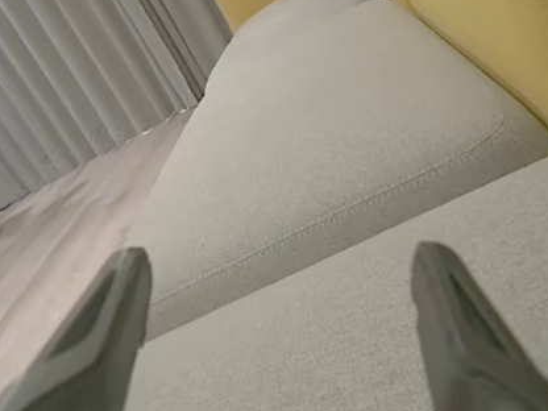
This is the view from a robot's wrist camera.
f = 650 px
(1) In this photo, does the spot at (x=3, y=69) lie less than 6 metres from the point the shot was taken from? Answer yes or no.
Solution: yes
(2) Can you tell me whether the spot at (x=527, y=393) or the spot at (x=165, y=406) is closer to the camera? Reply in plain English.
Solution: The spot at (x=527, y=393) is closest.
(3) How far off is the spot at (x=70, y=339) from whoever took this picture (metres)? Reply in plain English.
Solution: Maybe 0.086 metres.
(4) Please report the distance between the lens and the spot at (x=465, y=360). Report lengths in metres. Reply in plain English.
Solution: I'd say 0.083 metres.
